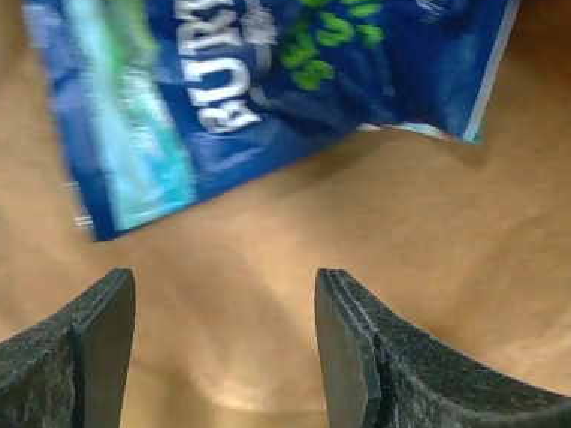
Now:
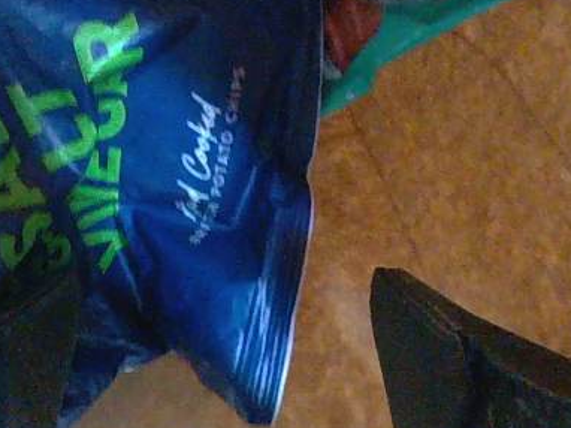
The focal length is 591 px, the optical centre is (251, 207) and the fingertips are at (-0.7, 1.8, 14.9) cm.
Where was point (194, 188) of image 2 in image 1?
out of view
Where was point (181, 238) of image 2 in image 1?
[415, 22]
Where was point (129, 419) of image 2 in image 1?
[371, 167]
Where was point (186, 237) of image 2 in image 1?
[419, 19]
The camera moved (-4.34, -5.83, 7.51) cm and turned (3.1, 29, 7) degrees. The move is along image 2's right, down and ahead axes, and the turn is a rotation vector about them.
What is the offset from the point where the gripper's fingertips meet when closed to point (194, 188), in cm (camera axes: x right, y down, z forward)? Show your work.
In image 1: out of view, so can't triangulate
Estimated depth ≈ 13.1 cm
Right of the camera = (x - centre x) × depth / focal length = (194 - 251) × 13.1 / 591 = -1.3 cm
Down from the camera = (y - centre y) × depth / focal length = (188 - 207) × 13.1 / 591 = -0.4 cm
From the fingertips = (right, down, depth) - fingertips = (-1.3, -0.4, 13.1) - (-0.7, 1.8, 14.9) = (-0.6, -2.2, -1.8) cm
Between the fingers? no
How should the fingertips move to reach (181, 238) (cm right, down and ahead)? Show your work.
In image 1: (415, 22)
Lens distortion: small
Corrected for the turn = (415, 22) rotated by (-3.1, -29, -7) degrees = (88, 57)
Shift in y = 57 - 238 = -181 px
Pixels from centre = 57 - 207 = -150 px
Depth = (focal length × move down - pixels from centre × move ahead) / shift = (591 × (-5.83) - (-150) × 7.51) / (-181) = (-3445.53 - (-1126.5)) / (-181) = -2319.03 / (-181) = 12.8 cm
Right of the camera = (x - centre x) × depth / focal length = (181 - 251) × 12.8 / 591 = -1.5 cm
Down from the camera = (y - centre y) × depth / focal length = (238 - 207) × 12.8 / 591 = 0.7 cm
From the fingertips = (right, down, depth) - fingertips = (-1.5, 0.7, 12.8) - (-0.7, 1.8, 14.9) = (-0.8, -1.1, -2.1) cm
Between the fingers? no
